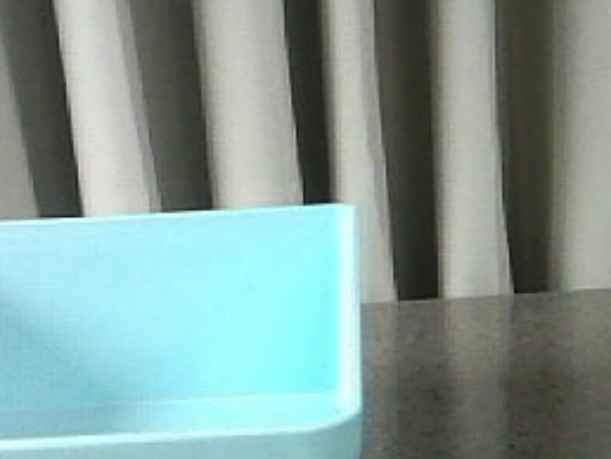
Nearer to camera: point (x=169, y=365), or point (x=470, y=180)?
point (x=169, y=365)
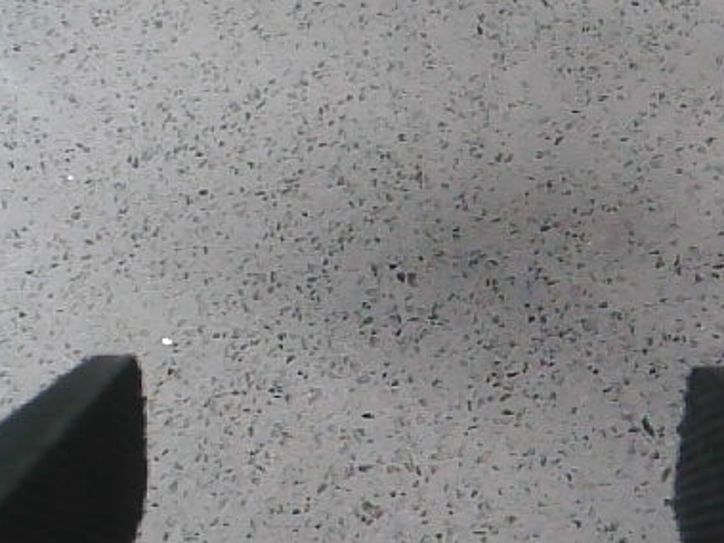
Nearer to camera: point (x=631, y=499), or point (x=381, y=10)?
point (x=631, y=499)
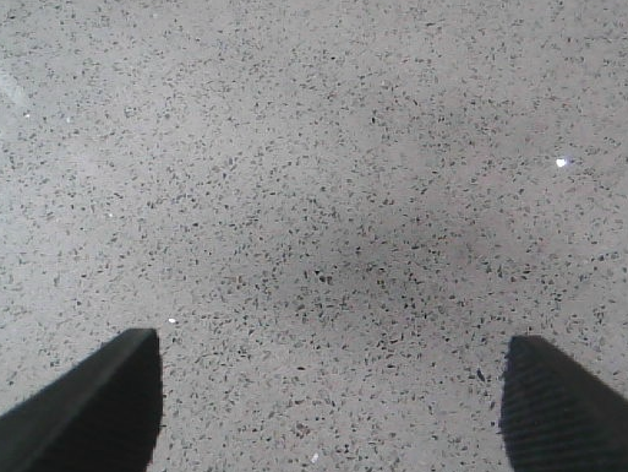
Nearer to camera: point (x=102, y=57), or point (x=205, y=286)?
point (x=205, y=286)
